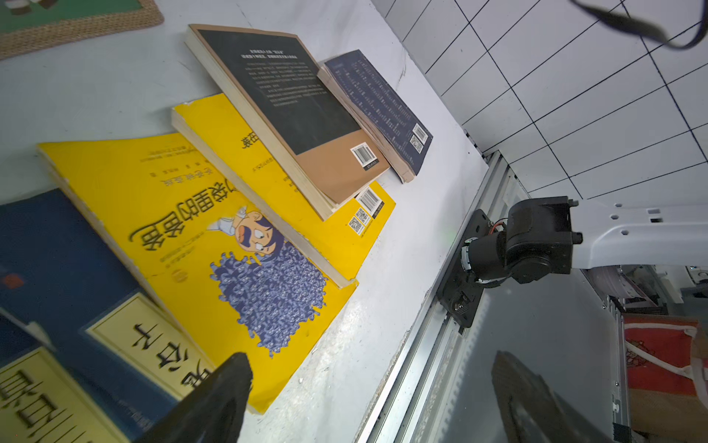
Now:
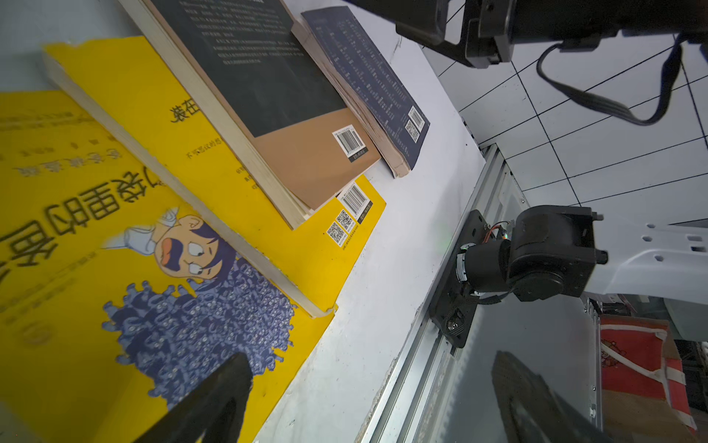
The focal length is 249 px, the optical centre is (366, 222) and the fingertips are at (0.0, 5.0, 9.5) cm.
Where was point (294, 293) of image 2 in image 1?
[326, 267]
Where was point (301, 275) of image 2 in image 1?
[330, 253]
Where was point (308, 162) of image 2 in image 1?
[333, 171]
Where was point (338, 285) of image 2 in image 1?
[358, 264]
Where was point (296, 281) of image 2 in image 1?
[327, 257]
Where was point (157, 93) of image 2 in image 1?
[232, 130]
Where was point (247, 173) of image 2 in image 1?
[290, 180]
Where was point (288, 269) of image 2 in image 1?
[321, 248]
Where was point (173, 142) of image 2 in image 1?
[244, 161]
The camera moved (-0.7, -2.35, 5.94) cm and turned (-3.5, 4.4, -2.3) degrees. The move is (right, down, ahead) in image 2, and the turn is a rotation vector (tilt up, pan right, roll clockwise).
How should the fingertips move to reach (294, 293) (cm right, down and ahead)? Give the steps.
In image 1: (326, 267)
Lens distortion: small
Without the rotation = (326, 267) rotated by (3.5, -4.4, 2.3) degrees = (305, 250)
Disparity in y = 250 - 293 = -43 px
Pixels from centre = 250 - 222 = 28 px
Depth = (focal length * move down - pixels from centre * move ahead) / disparity = (249 * (-2.35) - 28 * 5.94) / (-43) = (-585.15 - 166.32) / (-43) = -751.47 / (-43) = 17.5 cm
Right of the camera: about -5.0 cm
Down from the camera: about 4.7 cm
Offset = (right, down, depth) - fingertips = (-5.0, 4.7, 17.5) - (0.0, 5.0, 9.5) = (-5.0, -0.3, 8.0) cm
If I closed now, would that point be between the fingertips? no
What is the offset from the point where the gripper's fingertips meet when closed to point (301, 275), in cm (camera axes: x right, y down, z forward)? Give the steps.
In image 1: (330, 253)
Lens distortion: small
Without the rotation = (330, 253) rotated by (3.5, -4.4, 2.3) degrees = (310, 236)
Disparity in y = 236 - 275 = -39 px
Pixels from centre = 236 - 222 = 14 px
Depth = (focal length * move down - pixels from centre * move ahead) / disparity = (249 * (-2.35) - 14 * 5.94) / (-39) = (-585.15 - 83.16) / (-39) = -668.31 / (-39) = 17.1 cm
Right of the camera: about -4.5 cm
Down from the camera: about 3.4 cm
Offset = (right, down, depth) - fingertips = (-4.5, 3.4, 17.1) - (0.0, 5.0, 9.5) = (-4.5, -1.6, 7.6) cm
If I closed now, would that point be between the fingertips? no
